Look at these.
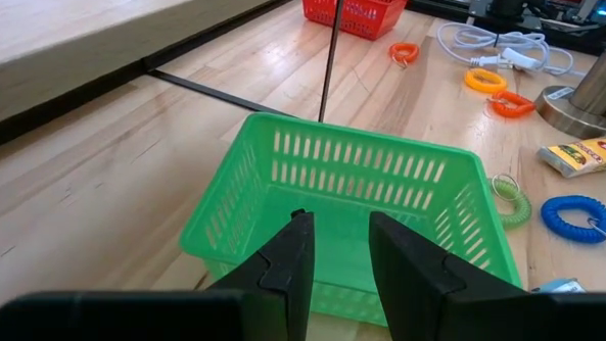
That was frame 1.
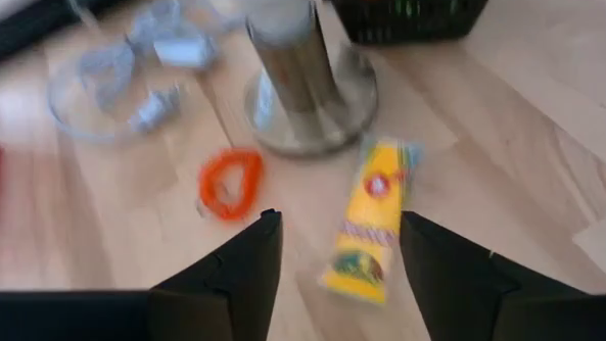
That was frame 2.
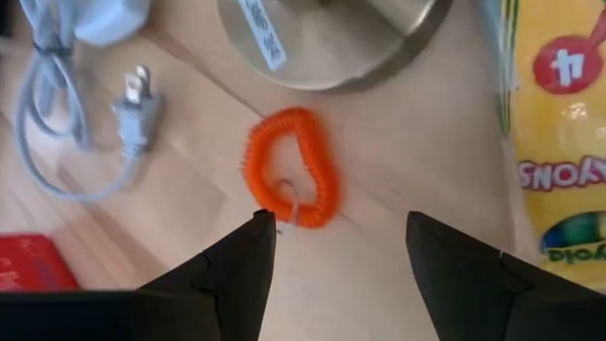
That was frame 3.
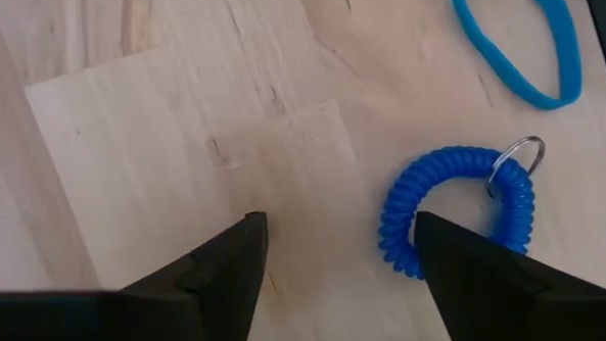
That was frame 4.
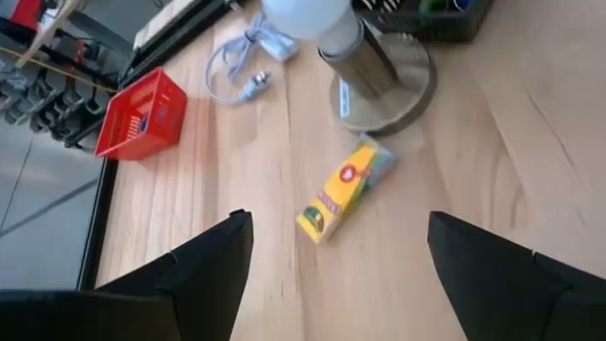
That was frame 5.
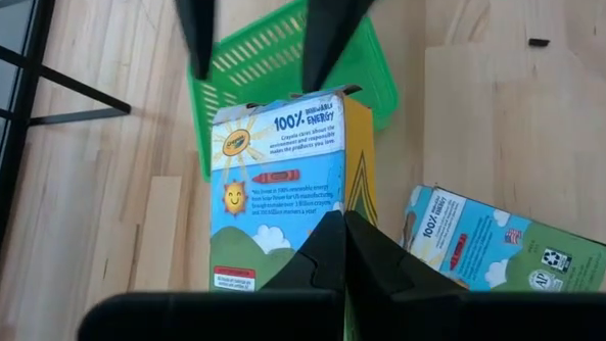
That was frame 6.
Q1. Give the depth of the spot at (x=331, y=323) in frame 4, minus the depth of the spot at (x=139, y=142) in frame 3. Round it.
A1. -0.08 m

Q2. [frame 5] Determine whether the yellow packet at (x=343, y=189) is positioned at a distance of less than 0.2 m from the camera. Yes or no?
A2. no

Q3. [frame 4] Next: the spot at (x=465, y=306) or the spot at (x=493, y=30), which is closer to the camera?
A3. the spot at (x=465, y=306)

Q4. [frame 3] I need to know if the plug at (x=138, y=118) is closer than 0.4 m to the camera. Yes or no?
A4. yes

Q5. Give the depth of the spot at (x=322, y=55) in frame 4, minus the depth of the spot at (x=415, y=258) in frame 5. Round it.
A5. -0.13 m

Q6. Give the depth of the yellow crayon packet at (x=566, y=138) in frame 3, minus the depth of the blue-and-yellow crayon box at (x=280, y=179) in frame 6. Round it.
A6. -0.04 m

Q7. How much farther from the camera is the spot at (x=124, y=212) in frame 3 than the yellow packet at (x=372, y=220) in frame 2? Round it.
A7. 0.04 m

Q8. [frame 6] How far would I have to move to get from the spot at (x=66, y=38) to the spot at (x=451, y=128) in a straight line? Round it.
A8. 0.52 m

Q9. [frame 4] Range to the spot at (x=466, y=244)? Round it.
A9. 0.08 m

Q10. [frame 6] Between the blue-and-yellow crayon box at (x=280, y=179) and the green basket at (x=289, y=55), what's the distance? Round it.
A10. 0.20 m

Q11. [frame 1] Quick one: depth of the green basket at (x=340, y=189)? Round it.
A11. 0.25 m

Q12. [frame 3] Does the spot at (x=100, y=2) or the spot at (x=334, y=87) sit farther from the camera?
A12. the spot at (x=100, y=2)

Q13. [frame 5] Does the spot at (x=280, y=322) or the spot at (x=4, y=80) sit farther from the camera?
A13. the spot at (x=4, y=80)

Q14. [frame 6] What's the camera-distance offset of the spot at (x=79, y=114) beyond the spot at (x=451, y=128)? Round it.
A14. 0.19 m

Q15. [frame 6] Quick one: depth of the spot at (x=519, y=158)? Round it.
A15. 0.22 m

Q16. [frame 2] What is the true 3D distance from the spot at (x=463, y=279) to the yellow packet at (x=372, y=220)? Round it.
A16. 0.11 m

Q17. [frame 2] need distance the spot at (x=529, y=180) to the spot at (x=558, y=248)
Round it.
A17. 0.04 m

